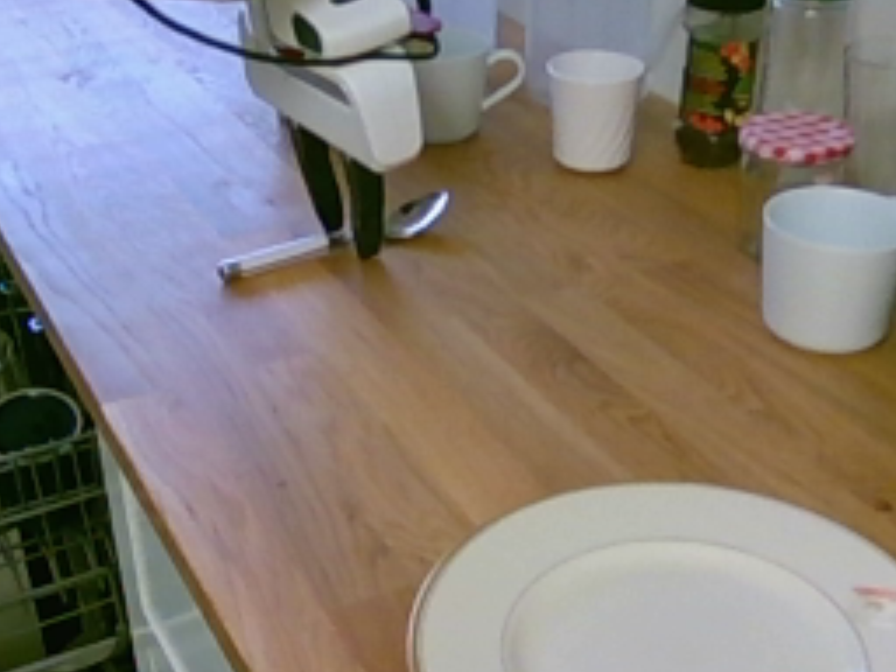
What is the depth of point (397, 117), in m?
0.90
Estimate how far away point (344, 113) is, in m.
0.91
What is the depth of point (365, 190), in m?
0.97
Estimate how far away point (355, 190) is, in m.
0.97
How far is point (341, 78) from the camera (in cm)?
87.8
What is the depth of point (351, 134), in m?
0.92
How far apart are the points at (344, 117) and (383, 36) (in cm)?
6.5
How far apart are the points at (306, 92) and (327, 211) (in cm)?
12.0
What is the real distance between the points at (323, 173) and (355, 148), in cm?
12.1
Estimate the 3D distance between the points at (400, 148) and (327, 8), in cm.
10.0
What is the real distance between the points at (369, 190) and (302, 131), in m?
0.09
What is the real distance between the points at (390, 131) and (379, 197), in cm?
8.7
